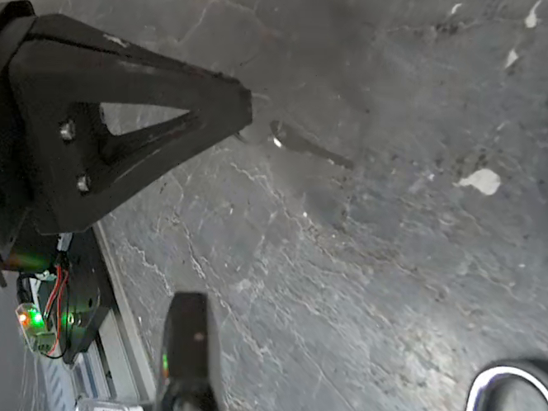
**Question:** Depth of pixel (7, 331) from the viewer? Answer in m. Digits only.
**Answer:** 0.501

**Question:** Estimate how far from the lens pixel (99, 46) is. Answer in m. Digits only.
**Answer:** 0.187

**Question:** Find the real distance, not the image one, between pixel (352, 266) and pixel (7, 331). Answer in m. Digits only.
**Answer:** 0.405

